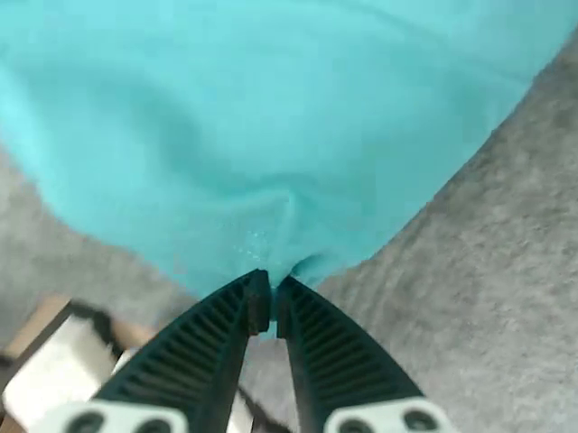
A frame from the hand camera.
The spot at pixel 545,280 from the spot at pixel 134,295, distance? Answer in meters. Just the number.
0.151
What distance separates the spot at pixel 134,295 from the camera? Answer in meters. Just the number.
0.158
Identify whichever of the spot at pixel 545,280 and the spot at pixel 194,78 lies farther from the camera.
spot at pixel 545,280
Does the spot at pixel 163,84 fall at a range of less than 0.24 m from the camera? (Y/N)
Y
